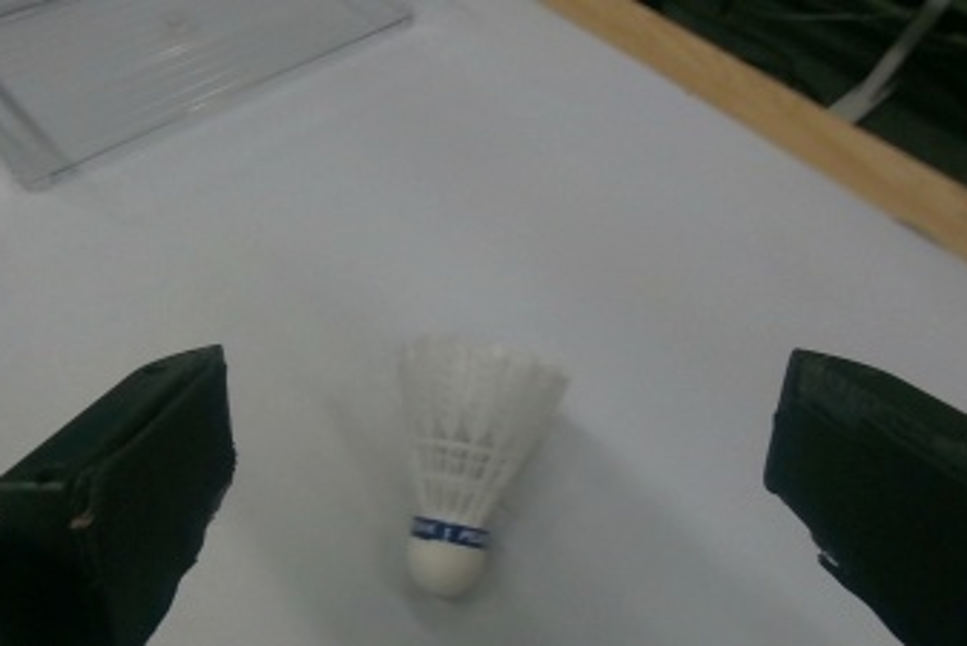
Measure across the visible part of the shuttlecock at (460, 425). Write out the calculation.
Actual size ≈ 7.3 cm
Edge pixels: (407, 554), (495, 345)
Apparent size = √((495 − 407)² + (554 − 345)²) = 227 px
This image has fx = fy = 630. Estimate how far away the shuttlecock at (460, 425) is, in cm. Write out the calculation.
Distance from the camera = focal length × actual size ÷ apparent size = 630 × 7.3 ÷ 227 = 20.3 cm
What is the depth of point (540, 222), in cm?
31.0
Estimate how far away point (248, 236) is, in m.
0.288
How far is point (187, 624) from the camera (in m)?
0.201
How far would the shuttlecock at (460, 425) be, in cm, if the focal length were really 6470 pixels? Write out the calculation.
Distance from the camera = focal length × actual size ÷ apparent size = 6470 × 7.3 ÷ 227 = 208.1 cm
